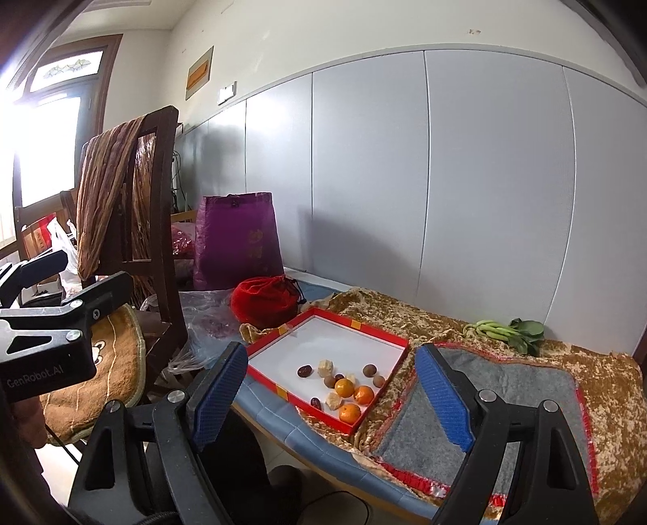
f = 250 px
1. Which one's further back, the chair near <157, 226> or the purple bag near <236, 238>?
purple bag
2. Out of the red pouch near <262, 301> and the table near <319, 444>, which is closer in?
table
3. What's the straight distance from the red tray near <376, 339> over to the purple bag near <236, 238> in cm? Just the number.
43.8
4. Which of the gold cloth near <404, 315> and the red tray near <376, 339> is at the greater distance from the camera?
gold cloth
